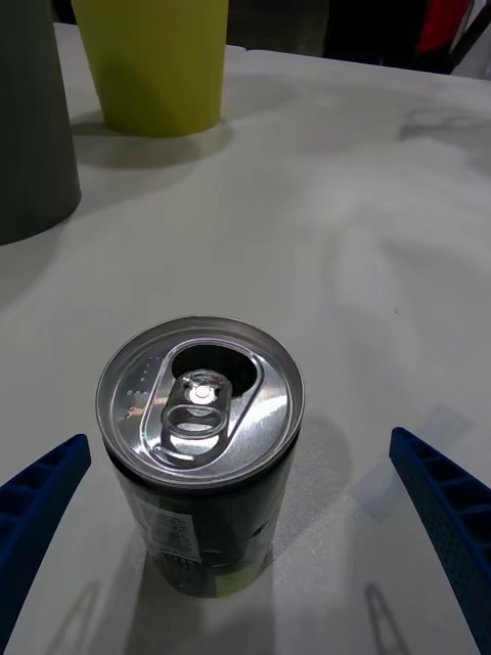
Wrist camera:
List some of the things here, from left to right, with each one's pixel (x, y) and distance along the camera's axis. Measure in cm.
- dark gray cup: [40, 187], 32.4 cm
- yellow-green cup: [157, 66], 44.1 cm

